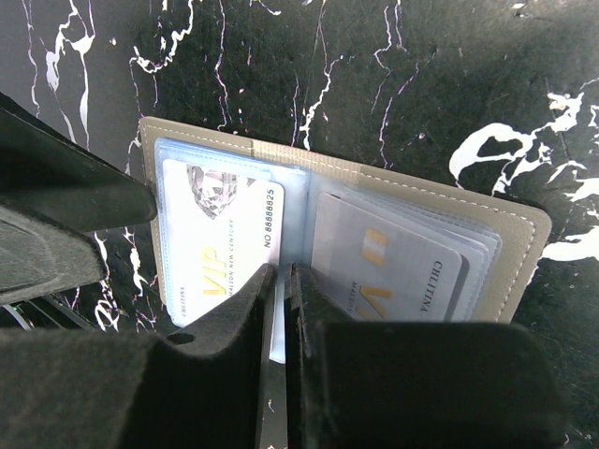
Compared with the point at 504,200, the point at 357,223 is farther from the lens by 2.1 cm.
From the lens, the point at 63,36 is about 18.1 cm away.
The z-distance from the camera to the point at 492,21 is 9.4 cm.
